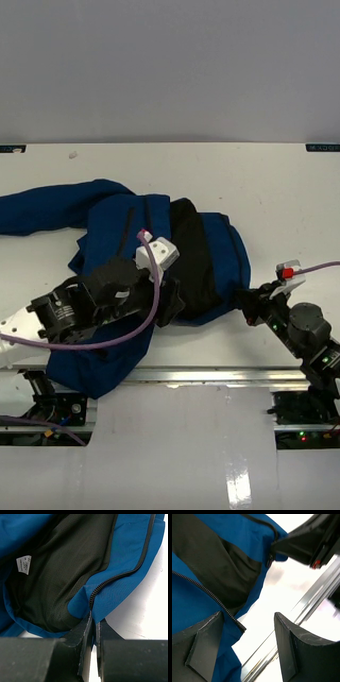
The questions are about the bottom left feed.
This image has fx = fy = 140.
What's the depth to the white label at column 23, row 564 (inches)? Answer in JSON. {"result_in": 9.4}
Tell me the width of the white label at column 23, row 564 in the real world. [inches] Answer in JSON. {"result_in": 0.8}
